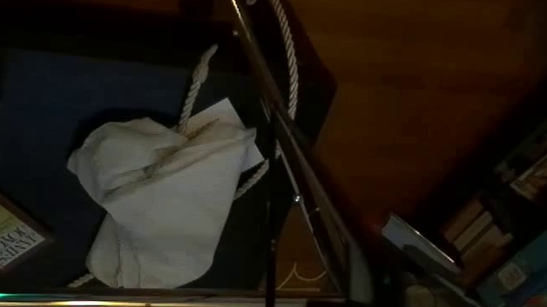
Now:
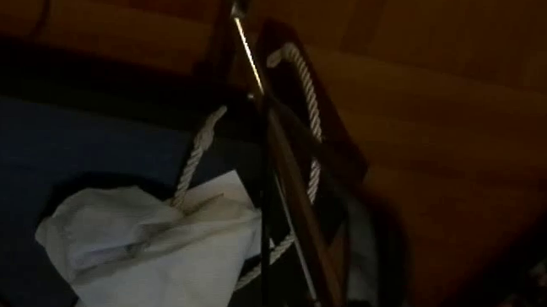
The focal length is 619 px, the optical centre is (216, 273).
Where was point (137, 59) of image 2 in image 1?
[128, 1]
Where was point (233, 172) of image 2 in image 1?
[226, 99]
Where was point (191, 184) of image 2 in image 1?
[192, 112]
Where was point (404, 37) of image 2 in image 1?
out of view
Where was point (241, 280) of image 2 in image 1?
[239, 190]
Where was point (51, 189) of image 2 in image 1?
[78, 125]
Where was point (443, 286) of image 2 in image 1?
[418, 189]
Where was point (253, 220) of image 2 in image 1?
[246, 138]
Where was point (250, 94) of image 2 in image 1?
[234, 31]
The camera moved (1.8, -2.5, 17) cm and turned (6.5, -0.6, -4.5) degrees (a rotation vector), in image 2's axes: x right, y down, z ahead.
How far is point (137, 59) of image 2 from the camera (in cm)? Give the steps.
In image 1: (128, 1)
Lens distortion: small
Without the rotation = (128, 1) rotated by (-6.5, 0.6, 4.5) degrees = (156, 76)
Shift in x = 156 - 137 = 19 px
Pixels from centre = 156 - 216 = -60 px
Depth = (focal length · move right - pixels from centre · move ahead) / shift = (619 · 1.8 - (-60) · 17) / 19 = (1114.2 - (-1020)) / 19 = 2134.2 / 19 = 112.3 cm
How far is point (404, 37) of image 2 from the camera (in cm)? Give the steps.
In image 1: out of view, so can't triangulate
Depth ≈ 114.4 cm
